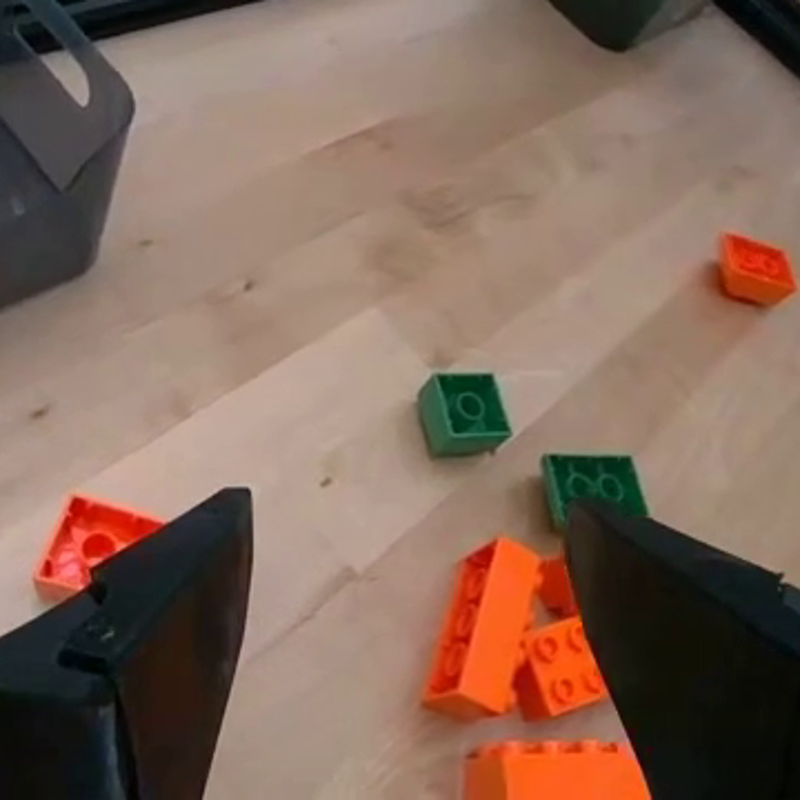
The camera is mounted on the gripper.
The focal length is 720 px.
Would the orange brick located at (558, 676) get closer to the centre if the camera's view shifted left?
No.
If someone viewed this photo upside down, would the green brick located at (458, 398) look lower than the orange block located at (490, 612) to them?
Yes.
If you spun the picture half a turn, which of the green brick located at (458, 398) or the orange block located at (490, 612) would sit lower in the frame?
The green brick.
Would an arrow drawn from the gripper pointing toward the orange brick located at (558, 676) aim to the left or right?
Right.
